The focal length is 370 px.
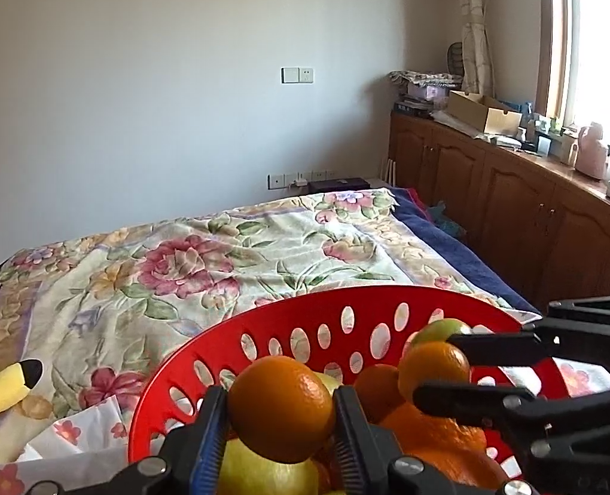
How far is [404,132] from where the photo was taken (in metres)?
2.008

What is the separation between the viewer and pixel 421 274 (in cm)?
94.7

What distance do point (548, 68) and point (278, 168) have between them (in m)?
1.559

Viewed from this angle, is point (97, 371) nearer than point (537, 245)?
Yes

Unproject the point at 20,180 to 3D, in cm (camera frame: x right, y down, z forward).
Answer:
(-144.5, -41.1, 146.3)

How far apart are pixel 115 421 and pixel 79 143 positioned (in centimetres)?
153.9

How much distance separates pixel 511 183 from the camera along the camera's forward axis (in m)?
1.368

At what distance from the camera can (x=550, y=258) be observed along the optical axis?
1226 millimetres

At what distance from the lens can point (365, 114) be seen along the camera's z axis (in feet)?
6.667

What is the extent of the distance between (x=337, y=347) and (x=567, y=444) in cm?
19.8

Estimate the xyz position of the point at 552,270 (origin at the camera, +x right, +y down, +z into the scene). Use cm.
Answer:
(98.7, 5.2, 122.4)

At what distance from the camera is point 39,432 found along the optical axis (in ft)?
1.489

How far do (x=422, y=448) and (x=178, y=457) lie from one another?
0.335 feet

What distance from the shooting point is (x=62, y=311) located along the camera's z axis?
746mm

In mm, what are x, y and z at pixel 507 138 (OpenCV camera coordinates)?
(910, -520, 1434)

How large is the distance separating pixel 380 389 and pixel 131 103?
70.90 inches

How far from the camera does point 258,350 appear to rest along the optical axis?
0.810 feet

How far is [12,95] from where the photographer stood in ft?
4.116

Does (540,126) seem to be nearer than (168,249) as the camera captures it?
No

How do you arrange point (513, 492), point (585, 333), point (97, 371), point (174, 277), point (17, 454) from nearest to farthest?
point (513, 492)
point (585, 333)
point (17, 454)
point (97, 371)
point (174, 277)

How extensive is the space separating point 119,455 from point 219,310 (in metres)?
0.581

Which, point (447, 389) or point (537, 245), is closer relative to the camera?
point (447, 389)

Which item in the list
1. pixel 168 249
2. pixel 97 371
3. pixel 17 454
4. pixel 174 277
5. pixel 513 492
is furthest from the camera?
pixel 168 249
